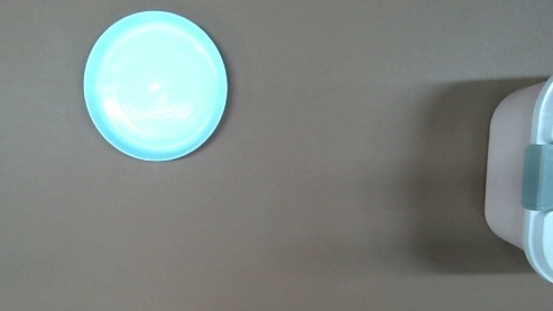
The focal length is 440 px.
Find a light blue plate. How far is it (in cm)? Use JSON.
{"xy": [156, 76], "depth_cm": 56.2}
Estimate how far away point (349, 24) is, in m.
0.545
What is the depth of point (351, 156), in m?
0.575
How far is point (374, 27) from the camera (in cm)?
54.5
